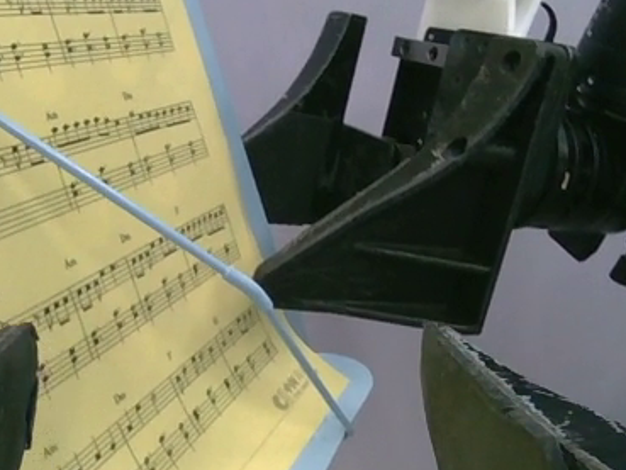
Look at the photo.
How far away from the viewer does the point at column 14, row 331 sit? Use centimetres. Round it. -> about 13 centimetres
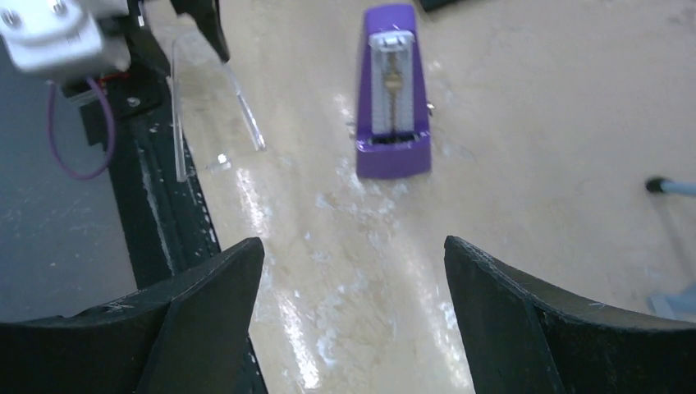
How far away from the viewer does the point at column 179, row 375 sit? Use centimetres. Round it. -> about 8 centimetres
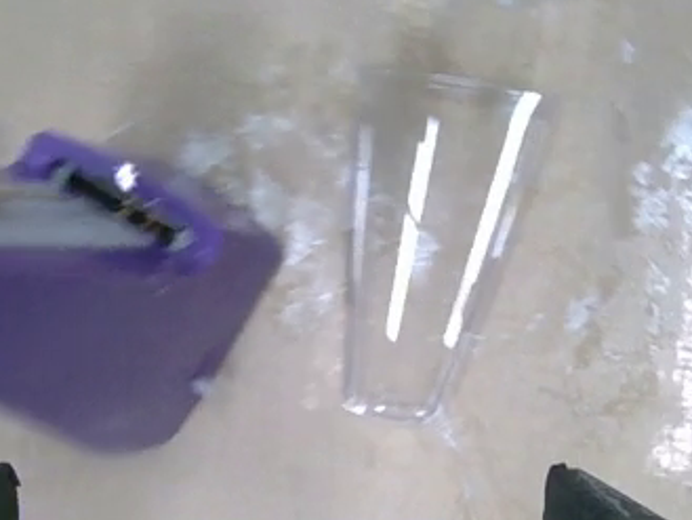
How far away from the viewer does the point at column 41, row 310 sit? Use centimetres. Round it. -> about 24 centimetres
